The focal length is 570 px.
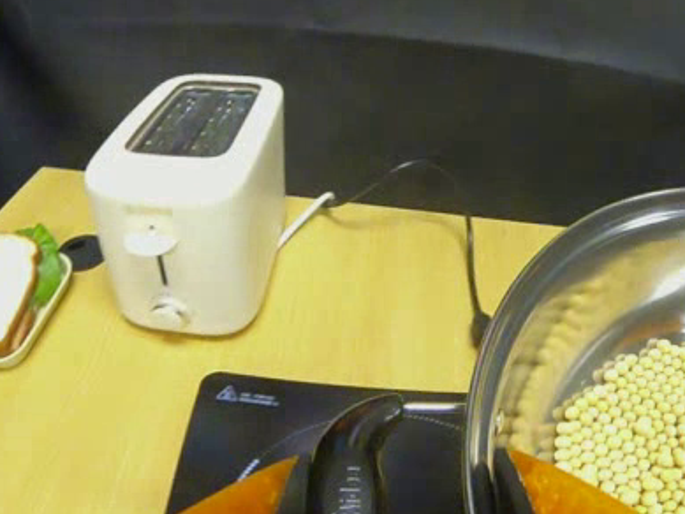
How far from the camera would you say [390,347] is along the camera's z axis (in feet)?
1.48

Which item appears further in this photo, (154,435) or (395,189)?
(395,189)

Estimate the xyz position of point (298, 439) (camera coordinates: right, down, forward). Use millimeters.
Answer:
(-29, 126, 328)

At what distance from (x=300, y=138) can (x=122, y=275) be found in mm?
339

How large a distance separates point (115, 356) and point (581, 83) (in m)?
0.60

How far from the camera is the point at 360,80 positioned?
0.62 m

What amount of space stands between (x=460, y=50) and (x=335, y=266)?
314 mm

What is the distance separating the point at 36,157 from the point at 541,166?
676 millimetres

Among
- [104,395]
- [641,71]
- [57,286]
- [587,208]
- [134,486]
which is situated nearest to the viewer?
[134,486]

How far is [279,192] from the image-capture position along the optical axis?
526 millimetres

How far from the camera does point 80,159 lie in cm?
68.0

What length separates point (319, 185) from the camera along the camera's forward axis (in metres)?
0.71

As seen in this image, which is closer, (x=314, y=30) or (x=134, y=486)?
(x=134, y=486)

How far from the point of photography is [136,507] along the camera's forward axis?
316 millimetres

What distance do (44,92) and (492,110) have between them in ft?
1.85

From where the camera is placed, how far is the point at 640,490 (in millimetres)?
171

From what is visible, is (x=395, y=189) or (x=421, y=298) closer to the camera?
(x=421, y=298)

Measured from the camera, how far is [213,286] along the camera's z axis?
40.7 centimetres

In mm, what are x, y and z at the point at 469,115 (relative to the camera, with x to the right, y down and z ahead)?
(149, -192, 639)

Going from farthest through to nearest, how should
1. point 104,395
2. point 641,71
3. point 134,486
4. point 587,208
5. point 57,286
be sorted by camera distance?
point 587,208, point 641,71, point 57,286, point 104,395, point 134,486

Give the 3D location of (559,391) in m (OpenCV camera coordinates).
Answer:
(0.082, 0.061, 0.201)

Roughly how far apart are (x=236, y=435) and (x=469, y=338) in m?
0.22

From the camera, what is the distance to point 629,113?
0.61 meters
